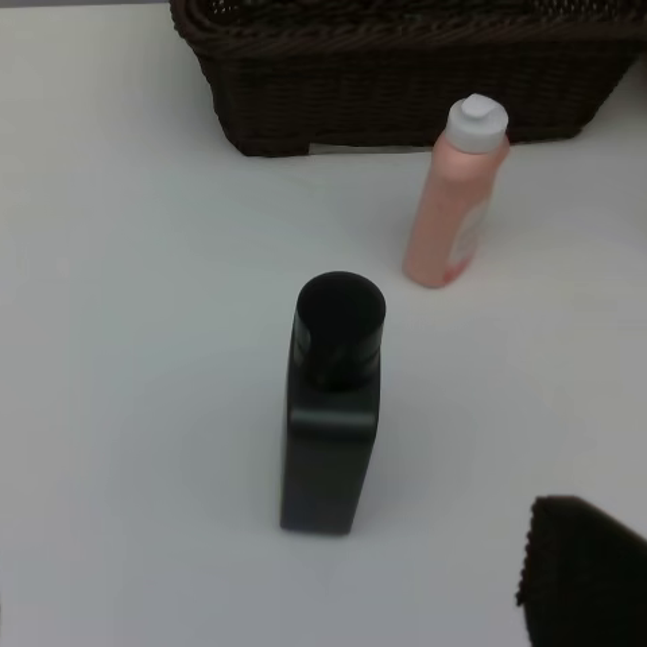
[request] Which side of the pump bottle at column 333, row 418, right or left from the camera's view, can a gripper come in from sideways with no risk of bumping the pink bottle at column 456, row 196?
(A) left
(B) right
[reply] A
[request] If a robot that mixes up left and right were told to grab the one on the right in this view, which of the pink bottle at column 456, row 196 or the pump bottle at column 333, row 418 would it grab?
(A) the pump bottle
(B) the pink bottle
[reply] A
